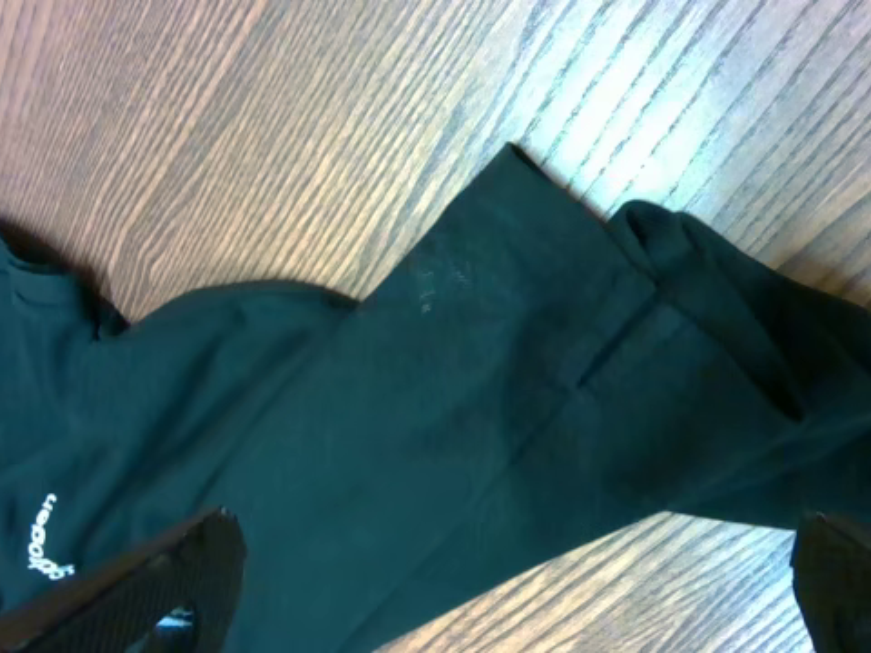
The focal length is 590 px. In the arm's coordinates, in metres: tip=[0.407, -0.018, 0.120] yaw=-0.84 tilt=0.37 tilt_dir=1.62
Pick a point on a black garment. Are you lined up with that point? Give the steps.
Black garment: at (585, 374)
Spot straight below the gripper: (616, 357)
Offset right in the image: about -0.011 m
Offset up in the image: about -0.008 m
Image right, in the arm's axes = (cos(yaw), sin(yaw)) = (cos(-0.84), sin(-0.84)) = (0.667, -0.745)
Image up, in the arm's axes = (-sin(yaw), cos(yaw)) = (0.745, 0.667)
Move = offset right * image right + offset up * image up = -0.011 * (0.667, -0.745) + (-0.008) * (0.745, 0.667) = (-0.013, 0.003) m
New position = tip + move = (0.407, -0.018) + (-0.013, 0.003) = (0.394, -0.015) m
Length of the move = sqrt((-0.013)^2 + 0.003^2) = 0.013 m
Lined up (within 0.02 m)? 0.013 < 0.02, so yes
